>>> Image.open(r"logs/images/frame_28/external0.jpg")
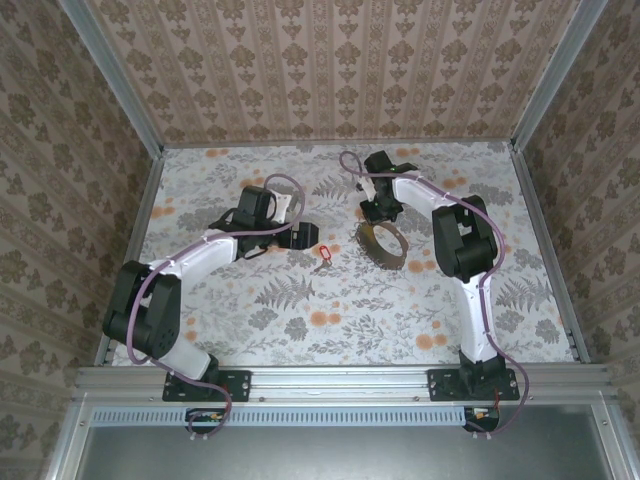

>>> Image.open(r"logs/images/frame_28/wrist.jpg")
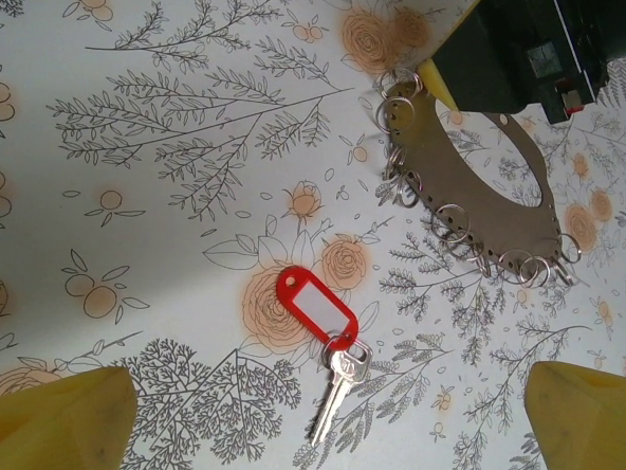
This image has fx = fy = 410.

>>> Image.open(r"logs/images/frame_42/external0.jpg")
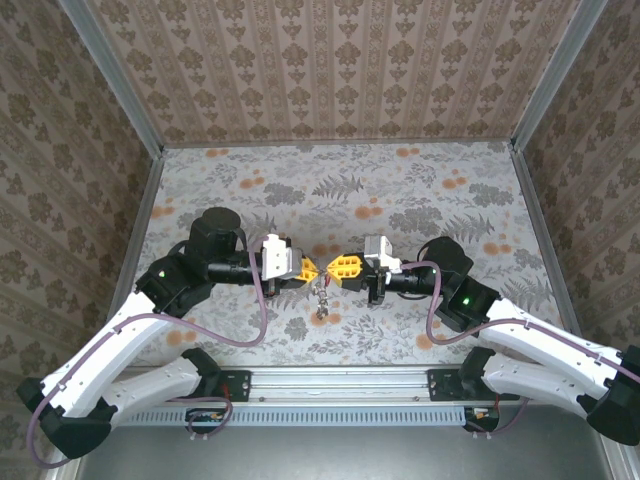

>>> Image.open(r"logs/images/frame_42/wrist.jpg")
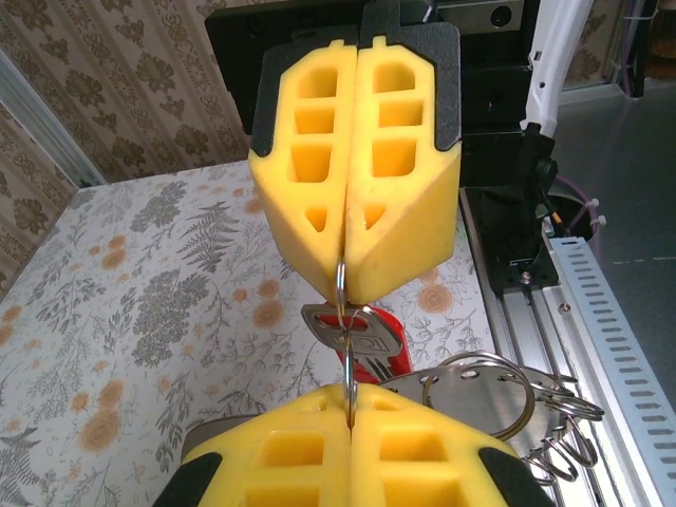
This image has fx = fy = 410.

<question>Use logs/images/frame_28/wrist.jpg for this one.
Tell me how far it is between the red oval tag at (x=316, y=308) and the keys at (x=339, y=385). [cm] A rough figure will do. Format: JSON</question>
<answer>{"answer_cm": 4}</answer>
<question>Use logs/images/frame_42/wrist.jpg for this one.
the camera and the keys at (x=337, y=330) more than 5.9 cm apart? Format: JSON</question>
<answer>{"answer": true}</answer>
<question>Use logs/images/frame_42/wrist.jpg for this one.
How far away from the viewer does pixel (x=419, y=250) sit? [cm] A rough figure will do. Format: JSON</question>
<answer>{"answer_cm": 10}</answer>
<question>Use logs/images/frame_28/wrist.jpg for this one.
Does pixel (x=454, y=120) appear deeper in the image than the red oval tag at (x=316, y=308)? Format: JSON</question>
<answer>{"answer": true}</answer>
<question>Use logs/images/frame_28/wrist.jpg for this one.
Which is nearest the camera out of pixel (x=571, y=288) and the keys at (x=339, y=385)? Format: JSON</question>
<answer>{"answer": "keys at (x=339, y=385)"}</answer>
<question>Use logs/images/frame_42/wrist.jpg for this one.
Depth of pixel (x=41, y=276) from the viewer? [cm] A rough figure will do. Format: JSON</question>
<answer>{"answer_cm": 65}</answer>
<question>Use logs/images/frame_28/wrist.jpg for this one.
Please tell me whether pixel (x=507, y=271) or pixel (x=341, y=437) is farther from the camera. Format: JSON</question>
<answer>{"answer": "pixel (x=507, y=271)"}</answer>
